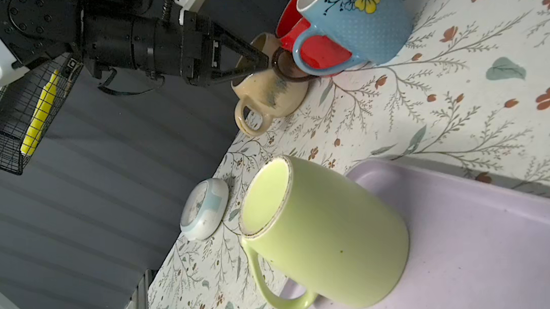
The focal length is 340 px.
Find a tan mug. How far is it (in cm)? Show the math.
Location: (271, 96)
Opposite edges: (234, 112), (308, 84)
Size in the image = √((308 − 234)² + (112 − 84)²) = 79 px
Actual size ≈ 10.7 cm
Depth = focal length × actual size / size in the image = 340 × 10.7 / 79 = 46.1 cm
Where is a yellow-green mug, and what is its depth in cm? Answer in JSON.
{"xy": [325, 231], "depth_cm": 21.0}
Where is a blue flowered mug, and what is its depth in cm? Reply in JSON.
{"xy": [349, 1], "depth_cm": 31.0}
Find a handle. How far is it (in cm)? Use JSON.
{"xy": [295, 305], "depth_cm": 28.4}
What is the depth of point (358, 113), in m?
0.37
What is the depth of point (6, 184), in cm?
60.7
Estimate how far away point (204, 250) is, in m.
0.55
